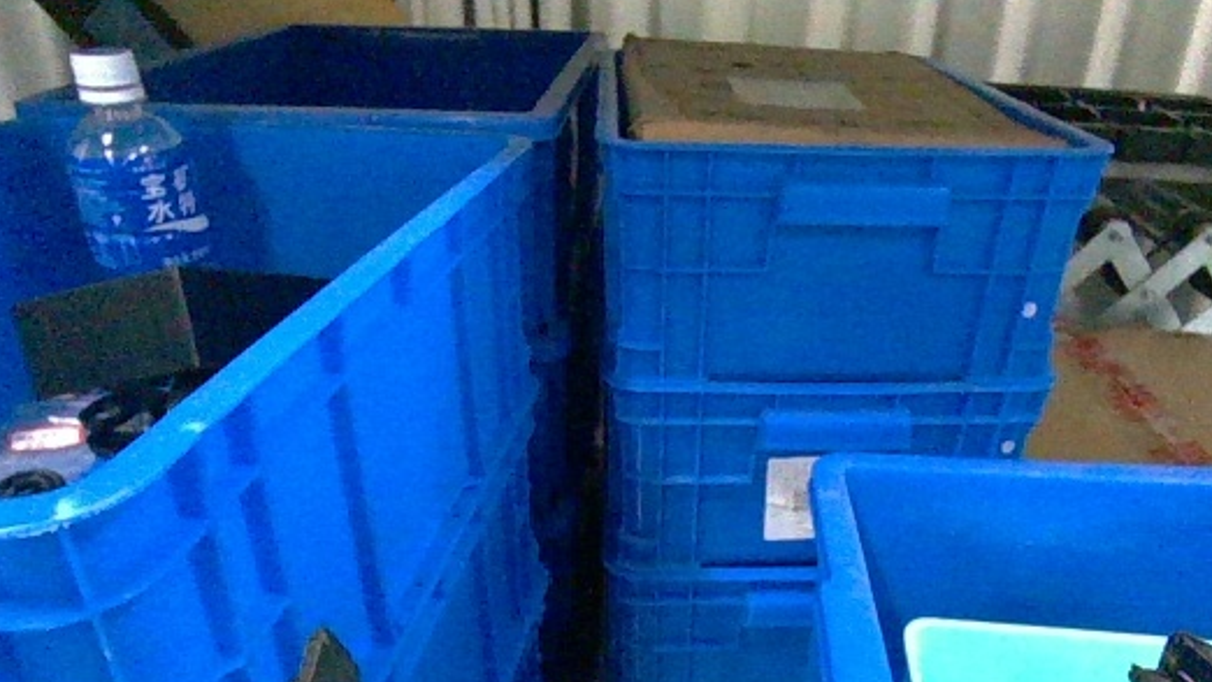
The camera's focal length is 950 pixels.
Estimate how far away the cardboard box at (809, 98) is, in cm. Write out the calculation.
Physical span ~ 28.0 cm
Edge pixels: (626, 88), (999, 110)
Apparent span = sqrt((999 - 626)**2 + (110 - 88)**2) = 374 px
Distance = focal length * physical span / apparent span = 950 * 28.0 / 374 = 71.1 cm
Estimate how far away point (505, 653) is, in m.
0.612
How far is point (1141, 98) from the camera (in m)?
1.373
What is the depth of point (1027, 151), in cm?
56.9
